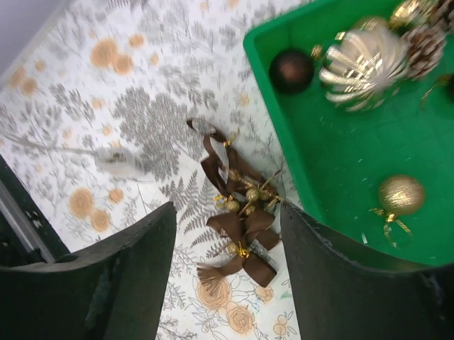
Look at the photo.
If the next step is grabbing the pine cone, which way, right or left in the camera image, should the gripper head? right
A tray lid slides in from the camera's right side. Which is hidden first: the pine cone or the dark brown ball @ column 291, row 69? the pine cone
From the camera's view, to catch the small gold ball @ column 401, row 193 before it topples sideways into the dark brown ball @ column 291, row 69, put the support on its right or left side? left
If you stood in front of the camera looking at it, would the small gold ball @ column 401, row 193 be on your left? yes
